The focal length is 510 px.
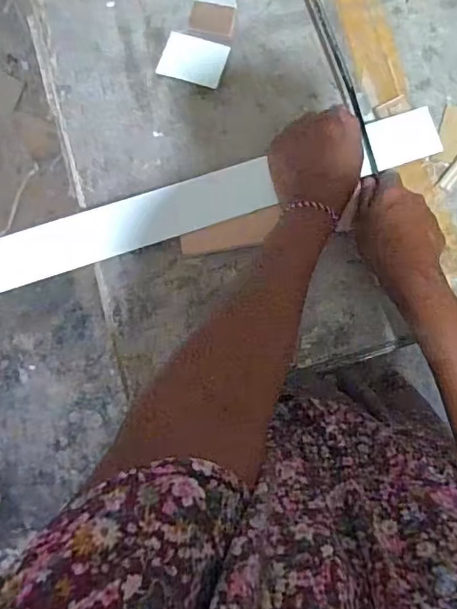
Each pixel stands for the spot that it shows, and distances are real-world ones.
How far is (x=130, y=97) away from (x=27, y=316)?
1053 millimetres

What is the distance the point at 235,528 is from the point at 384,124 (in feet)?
1.216

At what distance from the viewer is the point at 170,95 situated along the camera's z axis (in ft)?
1.660

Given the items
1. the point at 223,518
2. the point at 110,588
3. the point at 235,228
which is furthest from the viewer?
the point at 235,228

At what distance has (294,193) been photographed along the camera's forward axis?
16.78 inches

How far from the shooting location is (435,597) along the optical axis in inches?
10.13

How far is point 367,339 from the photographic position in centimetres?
47.6

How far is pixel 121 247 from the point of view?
1.505ft

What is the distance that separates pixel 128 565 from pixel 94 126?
43.5cm

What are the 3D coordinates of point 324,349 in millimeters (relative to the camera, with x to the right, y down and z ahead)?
(91, 40, 480)

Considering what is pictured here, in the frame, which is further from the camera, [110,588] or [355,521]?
[355,521]

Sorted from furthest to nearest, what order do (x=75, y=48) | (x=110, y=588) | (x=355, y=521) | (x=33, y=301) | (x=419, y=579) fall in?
(x=33, y=301), (x=75, y=48), (x=355, y=521), (x=419, y=579), (x=110, y=588)

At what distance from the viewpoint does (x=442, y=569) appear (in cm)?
26.8

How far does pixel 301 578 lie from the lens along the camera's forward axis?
246 mm

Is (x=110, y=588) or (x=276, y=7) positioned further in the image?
(x=276, y=7)

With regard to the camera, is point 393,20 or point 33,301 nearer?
point 393,20

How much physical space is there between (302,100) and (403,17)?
141 mm

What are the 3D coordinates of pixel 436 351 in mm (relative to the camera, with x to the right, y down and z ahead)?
(150, 33, 357)

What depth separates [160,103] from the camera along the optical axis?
508 mm

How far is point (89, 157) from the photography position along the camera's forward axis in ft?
1.690

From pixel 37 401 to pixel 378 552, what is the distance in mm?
1309

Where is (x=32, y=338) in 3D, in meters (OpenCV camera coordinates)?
(-0.512, 0.079, 1.452)

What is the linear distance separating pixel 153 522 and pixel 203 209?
0.997 ft
